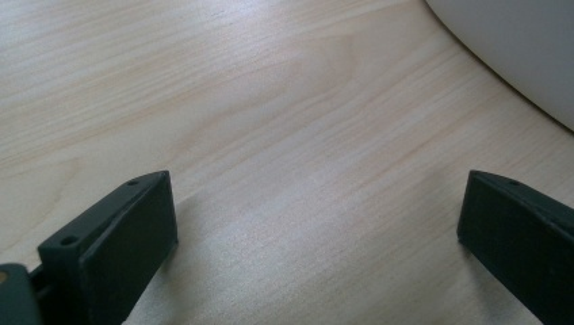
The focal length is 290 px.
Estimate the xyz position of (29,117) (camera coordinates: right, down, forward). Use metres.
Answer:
(-0.107, -0.019, 0.121)

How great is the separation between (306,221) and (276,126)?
4.0 centimetres

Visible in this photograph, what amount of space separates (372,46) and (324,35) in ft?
0.08

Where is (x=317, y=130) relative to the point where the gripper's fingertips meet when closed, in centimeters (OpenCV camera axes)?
(0.3, -2.0, 0.5)

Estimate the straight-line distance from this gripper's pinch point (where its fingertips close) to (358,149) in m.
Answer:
0.02

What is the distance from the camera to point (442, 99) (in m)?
0.12

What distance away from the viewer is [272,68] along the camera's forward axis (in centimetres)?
13.3

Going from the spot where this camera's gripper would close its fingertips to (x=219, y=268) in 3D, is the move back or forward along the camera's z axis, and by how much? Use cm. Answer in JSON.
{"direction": "back", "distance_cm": 1.9}

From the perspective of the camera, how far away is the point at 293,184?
108 mm

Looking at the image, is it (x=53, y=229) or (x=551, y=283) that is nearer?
(x=551, y=283)

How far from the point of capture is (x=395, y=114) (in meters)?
0.12

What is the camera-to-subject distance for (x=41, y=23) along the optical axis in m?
0.15

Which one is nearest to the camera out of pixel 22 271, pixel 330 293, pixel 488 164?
pixel 22 271

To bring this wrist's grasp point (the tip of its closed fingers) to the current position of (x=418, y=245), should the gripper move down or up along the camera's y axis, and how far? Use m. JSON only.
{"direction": "down", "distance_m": 0.020}

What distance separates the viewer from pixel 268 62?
0.13 m

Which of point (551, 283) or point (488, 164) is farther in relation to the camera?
point (488, 164)

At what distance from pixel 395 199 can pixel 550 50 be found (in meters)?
0.08

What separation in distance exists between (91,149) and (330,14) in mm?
126

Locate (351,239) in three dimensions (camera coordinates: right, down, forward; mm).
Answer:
(22, 26, 99)

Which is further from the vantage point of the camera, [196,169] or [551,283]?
[196,169]

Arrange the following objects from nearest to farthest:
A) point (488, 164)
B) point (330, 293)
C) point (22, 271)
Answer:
point (22, 271), point (330, 293), point (488, 164)

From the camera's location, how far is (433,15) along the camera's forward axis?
0.15m

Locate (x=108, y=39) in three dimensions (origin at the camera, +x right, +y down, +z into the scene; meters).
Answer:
(-0.086, -0.059, 0.141)

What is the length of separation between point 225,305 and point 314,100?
0.08 meters

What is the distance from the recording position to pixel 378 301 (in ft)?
0.30

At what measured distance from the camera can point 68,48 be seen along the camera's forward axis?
139 mm

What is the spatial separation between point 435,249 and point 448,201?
0.02 meters
